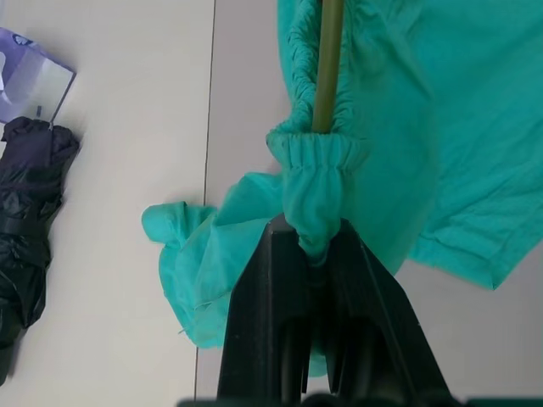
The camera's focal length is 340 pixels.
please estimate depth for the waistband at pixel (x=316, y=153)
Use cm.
roughly 6.5 centimeters
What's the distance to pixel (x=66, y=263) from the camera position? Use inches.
roughly 15.0 inches
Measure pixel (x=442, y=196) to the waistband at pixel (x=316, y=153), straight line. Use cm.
roughly 19.4 centimeters
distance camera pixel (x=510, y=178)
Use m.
roughly 0.215 meters
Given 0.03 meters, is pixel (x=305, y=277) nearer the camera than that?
nope
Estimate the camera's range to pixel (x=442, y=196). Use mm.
roughly 225 millimeters
